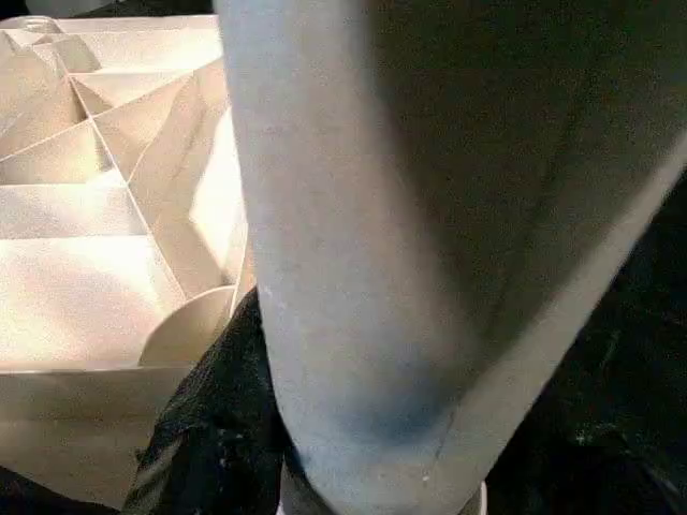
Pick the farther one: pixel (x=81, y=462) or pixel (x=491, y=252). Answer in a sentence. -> Pixel (x=81, y=462) is further.
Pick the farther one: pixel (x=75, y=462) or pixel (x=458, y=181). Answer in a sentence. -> Pixel (x=75, y=462) is further.
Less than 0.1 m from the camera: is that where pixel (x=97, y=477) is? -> no
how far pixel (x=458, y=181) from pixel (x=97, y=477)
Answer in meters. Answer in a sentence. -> I get 0.267 m.
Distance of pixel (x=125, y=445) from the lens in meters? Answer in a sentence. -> Pixel (x=125, y=445) sits about 0.239 m away.
